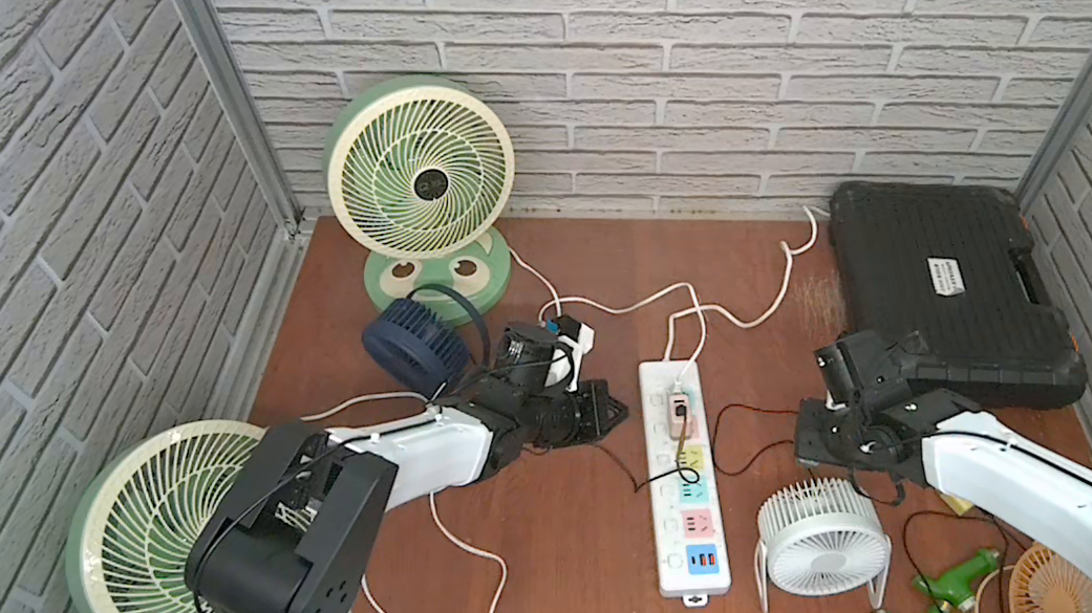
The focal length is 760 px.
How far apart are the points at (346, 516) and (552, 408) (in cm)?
34.8
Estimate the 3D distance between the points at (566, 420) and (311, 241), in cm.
61.3
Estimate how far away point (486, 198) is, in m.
0.996
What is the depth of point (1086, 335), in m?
1.084
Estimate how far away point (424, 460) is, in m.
0.588
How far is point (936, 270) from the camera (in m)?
1.067
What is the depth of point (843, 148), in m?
1.168
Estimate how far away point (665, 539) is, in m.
0.868
